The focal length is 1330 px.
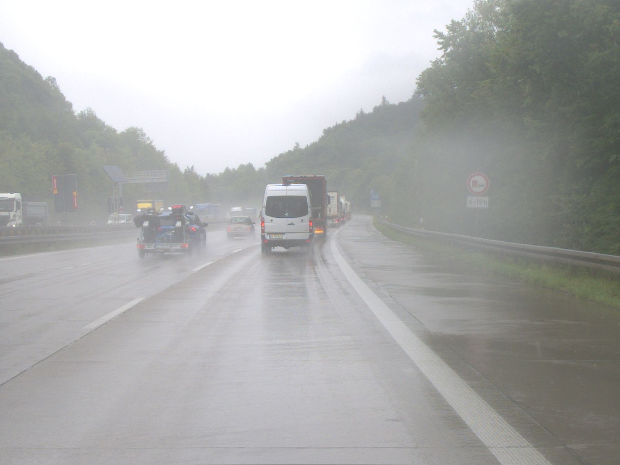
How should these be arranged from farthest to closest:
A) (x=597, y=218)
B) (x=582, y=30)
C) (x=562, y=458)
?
(x=597, y=218) → (x=582, y=30) → (x=562, y=458)

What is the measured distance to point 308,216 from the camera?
159ft

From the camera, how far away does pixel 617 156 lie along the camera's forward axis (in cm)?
3874

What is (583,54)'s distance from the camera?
44.1 meters

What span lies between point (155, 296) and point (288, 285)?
83.6 feet

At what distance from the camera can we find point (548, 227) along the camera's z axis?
2073 inches

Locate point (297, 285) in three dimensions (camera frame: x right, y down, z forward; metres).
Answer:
(-0.48, 1.93, 48.47)

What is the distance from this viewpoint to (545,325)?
43.9 meters

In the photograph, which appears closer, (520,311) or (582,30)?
(582,30)

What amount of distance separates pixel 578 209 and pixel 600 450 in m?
36.1

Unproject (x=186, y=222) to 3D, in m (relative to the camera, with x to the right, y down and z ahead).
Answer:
(-4.03, -0.34, 43.30)

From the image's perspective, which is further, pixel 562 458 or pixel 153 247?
pixel 153 247

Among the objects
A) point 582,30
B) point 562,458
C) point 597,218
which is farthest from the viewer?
point 597,218

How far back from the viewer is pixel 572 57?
133ft

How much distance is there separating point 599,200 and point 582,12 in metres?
7.45

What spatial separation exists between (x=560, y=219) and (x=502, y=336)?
6.33 metres

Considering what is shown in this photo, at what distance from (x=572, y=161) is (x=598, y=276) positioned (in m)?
16.7

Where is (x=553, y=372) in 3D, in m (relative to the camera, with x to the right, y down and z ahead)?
(8.00, 4.59, 43.84)

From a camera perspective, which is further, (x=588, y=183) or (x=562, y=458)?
(x=588, y=183)

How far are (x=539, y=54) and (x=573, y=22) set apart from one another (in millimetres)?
6060

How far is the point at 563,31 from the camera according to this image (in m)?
39.2

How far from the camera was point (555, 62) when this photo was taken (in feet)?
135

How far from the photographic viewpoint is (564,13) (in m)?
36.7
